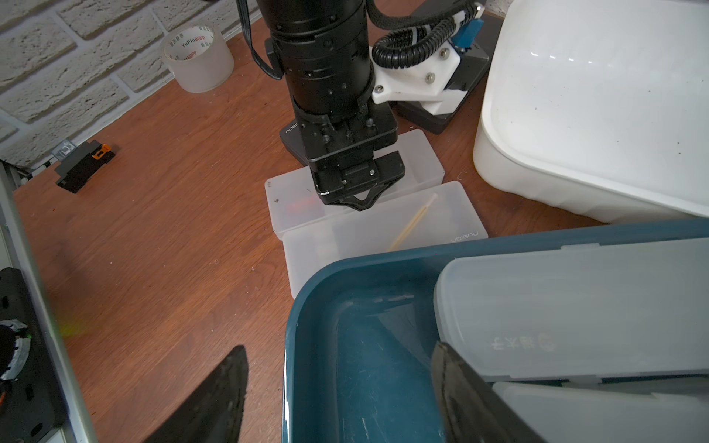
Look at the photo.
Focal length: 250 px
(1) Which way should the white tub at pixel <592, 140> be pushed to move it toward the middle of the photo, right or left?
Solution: Left.
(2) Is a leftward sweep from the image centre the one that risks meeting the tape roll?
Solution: Yes.
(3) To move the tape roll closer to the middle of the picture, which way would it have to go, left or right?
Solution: Right.
